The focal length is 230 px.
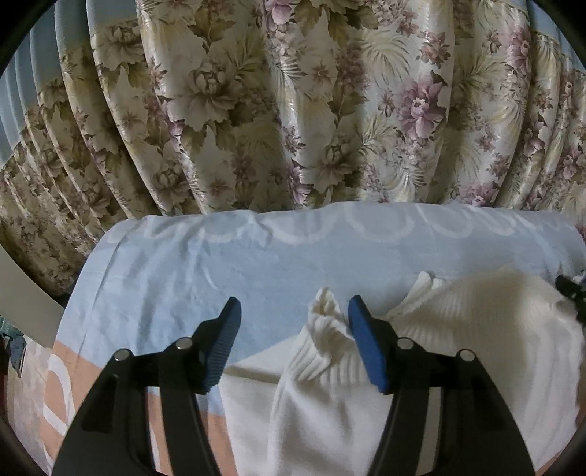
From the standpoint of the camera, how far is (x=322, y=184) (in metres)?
0.49

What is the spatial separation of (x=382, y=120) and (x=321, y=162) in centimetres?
15.8

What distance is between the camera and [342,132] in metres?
0.43

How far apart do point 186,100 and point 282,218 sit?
27.0cm

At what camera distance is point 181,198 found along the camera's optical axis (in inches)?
21.34

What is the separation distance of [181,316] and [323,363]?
0.495 ft

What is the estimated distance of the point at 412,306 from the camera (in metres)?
0.18

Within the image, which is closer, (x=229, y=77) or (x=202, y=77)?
(x=202, y=77)

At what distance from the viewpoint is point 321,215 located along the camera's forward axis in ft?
0.91

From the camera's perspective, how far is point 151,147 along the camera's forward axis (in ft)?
1.36

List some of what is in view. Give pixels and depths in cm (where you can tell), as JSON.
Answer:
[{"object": "bed sheet", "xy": [219, 264], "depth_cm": 24.4}, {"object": "small white ribbed sweater", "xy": [476, 329], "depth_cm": 14.6}, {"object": "white board", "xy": [26, 300]}]

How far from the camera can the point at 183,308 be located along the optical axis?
21.0 centimetres

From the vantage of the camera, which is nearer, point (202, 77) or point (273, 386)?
point (273, 386)

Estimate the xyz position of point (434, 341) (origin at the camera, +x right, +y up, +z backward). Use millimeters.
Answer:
(119, -85, -148)

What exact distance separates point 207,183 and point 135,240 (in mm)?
199

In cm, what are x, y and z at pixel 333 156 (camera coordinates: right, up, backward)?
(8.8, 18.0, -45.8)

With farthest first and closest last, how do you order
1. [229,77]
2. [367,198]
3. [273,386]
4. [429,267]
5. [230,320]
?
[367,198] → [229,77] → [429,267] → [273,386] → [230,320]

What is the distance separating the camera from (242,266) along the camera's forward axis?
0.24 metres
